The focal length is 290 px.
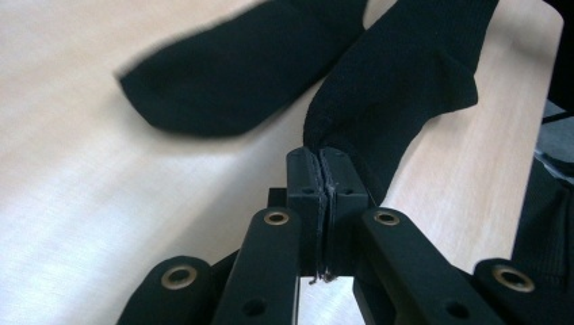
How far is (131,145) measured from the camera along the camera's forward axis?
160 millimetres

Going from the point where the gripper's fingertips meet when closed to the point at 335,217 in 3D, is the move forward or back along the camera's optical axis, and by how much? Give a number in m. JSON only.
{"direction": "back", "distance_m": 0.032}

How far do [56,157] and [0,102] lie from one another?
46mm

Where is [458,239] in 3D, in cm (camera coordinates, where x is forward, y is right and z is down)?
(18.1, 10.6, 4.7)

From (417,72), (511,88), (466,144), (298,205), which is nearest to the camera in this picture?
(298,205)

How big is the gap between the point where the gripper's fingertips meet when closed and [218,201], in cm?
6.4

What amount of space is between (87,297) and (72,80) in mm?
121

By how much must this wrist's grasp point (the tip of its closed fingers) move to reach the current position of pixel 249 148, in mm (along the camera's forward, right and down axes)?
(62, -32, -16)

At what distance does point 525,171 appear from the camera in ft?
0.732

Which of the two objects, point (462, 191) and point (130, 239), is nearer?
point (130, 239)

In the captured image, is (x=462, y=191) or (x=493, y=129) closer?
(x=462, y=191)

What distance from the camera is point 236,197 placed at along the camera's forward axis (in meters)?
0.160

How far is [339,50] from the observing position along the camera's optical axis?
229 mm

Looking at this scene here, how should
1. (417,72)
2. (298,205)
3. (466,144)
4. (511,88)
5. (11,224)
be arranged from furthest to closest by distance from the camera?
(511,88) → (466,144) → (417,72) → (11,224) → (298,205)

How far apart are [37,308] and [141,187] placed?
0.204ft

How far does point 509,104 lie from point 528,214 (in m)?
0.099

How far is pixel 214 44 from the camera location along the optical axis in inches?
7.60

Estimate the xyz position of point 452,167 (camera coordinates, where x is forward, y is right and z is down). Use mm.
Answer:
(207, 117, 3)

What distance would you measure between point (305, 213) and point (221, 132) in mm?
106

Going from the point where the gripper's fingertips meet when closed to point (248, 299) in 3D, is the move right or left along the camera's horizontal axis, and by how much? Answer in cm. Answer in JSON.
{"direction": "left", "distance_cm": 1.6}

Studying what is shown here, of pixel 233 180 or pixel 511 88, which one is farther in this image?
pixel 511 88

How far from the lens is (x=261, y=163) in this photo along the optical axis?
0.568 feet

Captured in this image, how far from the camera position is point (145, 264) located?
0.135 metres

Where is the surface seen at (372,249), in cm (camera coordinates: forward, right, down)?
(6.7, 2.0, 2.0)

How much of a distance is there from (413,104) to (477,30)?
3.77 inches

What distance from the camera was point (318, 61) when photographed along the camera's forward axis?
0.716 ft

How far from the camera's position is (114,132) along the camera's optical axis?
161 millimetres
